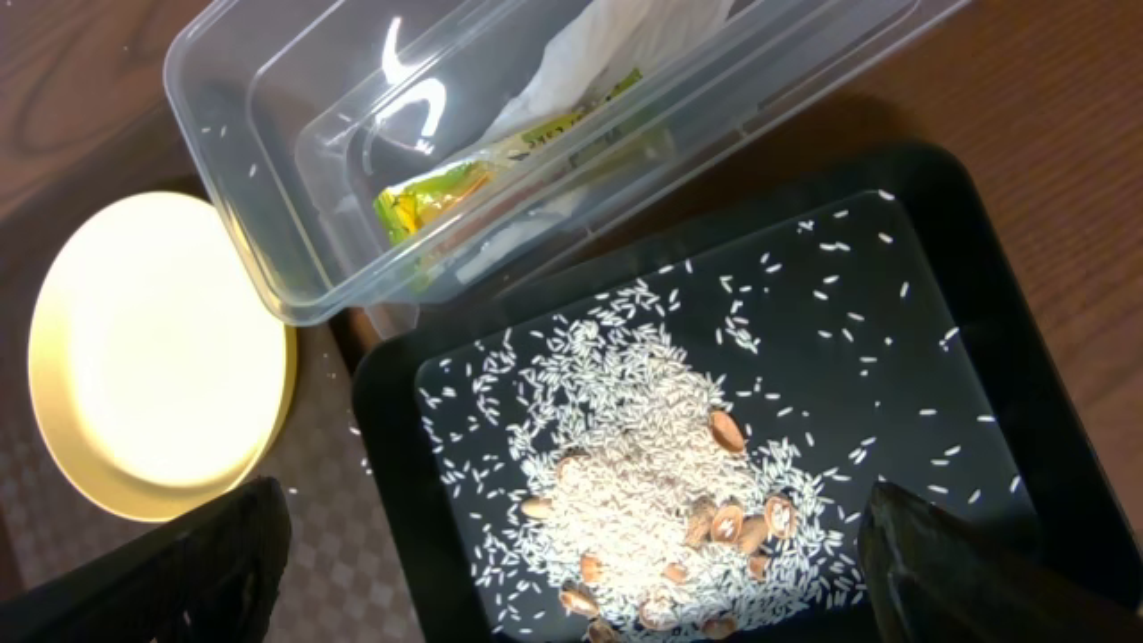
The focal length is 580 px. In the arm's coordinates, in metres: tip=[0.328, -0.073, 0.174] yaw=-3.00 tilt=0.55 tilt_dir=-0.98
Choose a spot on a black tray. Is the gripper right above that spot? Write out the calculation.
Black tray: at (911, 170)
Going straight down, the gripper lands at: (667, 416)
Gap right in the image ≈ 0.097 m
Gap up in the image ≈ 0.101 m
Image right, in the arm's axes = (cos(yaw), sin(yaw)) = (cos(-3.00), sin(-3.00)) = (-0.990, -0.141)
Image up, in the arm's axes = (-sin(yaw), cos(yaw)) = (0.141, -0.990)
Move = gap right · image right + gap up · image up = 0.097 · (-0.990, -0.141) + 0.101 · (0.141, -0.990) = (-0.082, -0.114) m
New position = tip + move = (0.328, -0.073) + (-0.082, -0.114) = (0.246, -0.187) m
Distance to move = √((-0.082)² + (-0.114)²) = 0.140 m
Lined up (within 0.02 m)? 0.140 ≥ 0.02, so no
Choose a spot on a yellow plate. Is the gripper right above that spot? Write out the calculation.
Yellow plate: at (161, 347)
Going straight down, the gripper lands at: (667, 416)
Gap right in the image ≈ -0.300 m
Gap up in the image ≈ 0.032 m
Image right, in the arm's axes = (cos(yaw), sin(yaw)) = (cos(-3.00), sin(-3.00)) = (-0.990, -0.141)
Image up, in the arm's axes = (-sin(yaw), cos(yaw)) = (0.141, -0.990)
Move = gap right · image right + gap up · image up = -0.300 · (-0.990, -0.141) + 0.032 · (0.141, -0.990) = (0.302, 0.011) m
New position = tip + move = (0.328, -0.073) + (0.302, 0.011) = (0.630, -0.062) m
Distance to move = √(0.302² + 0.011²) = 0.302 m
Lined up (within 0.02 m)? 0.302 ≥ 0.02, so no
